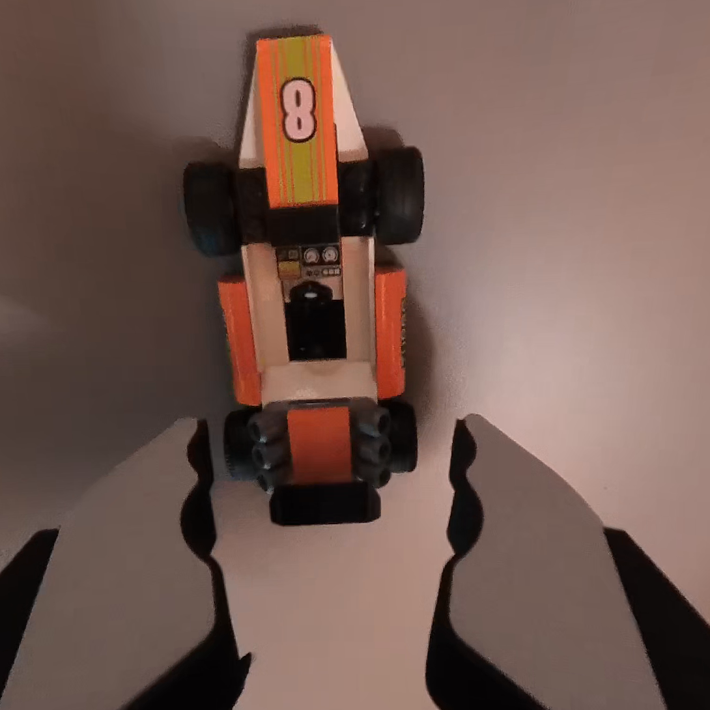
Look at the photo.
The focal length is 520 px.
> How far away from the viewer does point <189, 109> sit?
That's 0.14 metres.
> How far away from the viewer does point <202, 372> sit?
That's 0.16 metres.
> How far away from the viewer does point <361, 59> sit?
That's 0.14 metres.
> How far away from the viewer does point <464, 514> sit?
That's 0.10 metres.
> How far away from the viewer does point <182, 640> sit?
That's 0.06 metres.
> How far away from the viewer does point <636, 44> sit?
That's 0.14 metres.
